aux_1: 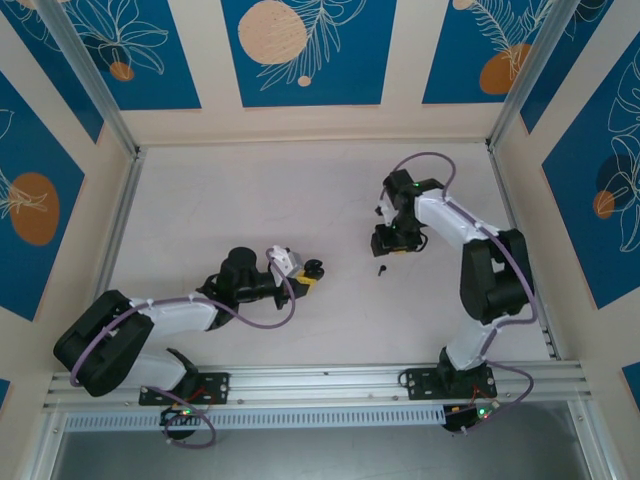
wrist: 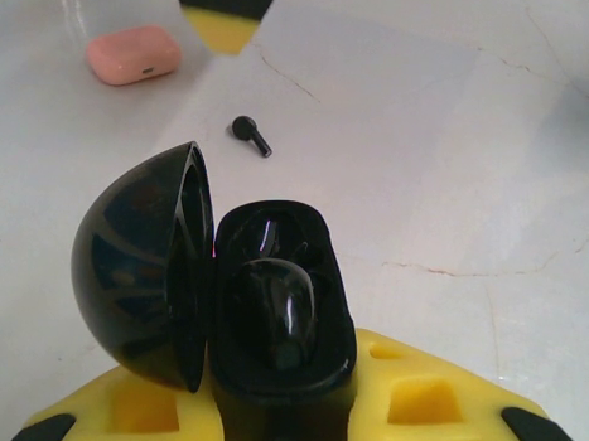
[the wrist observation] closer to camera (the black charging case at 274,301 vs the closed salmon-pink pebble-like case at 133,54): black charging case
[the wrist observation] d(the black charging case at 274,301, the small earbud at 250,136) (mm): 242
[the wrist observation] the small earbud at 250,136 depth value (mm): 301
